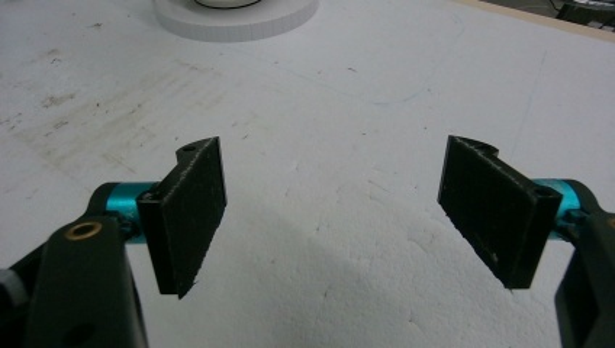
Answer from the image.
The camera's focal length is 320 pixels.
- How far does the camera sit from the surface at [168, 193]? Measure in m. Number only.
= 0.076
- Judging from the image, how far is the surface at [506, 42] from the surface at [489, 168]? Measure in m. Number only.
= 0.250
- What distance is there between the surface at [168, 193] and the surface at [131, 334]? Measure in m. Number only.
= 0.037
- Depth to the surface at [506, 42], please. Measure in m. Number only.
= 0.271
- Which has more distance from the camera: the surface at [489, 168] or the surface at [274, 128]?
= surface at [274, 128]
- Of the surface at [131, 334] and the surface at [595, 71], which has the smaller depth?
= surface at [131, 334]
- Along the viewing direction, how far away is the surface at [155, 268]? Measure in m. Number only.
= 0.077
